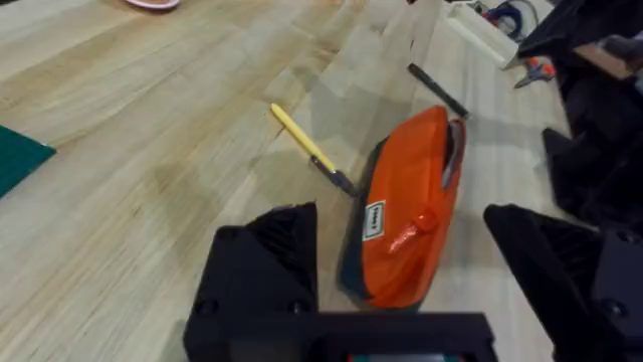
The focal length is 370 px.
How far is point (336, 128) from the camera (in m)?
0.45
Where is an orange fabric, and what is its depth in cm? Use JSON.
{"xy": [400, 262], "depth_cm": 27.6}
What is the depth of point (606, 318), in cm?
10.6
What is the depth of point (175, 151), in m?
0.34
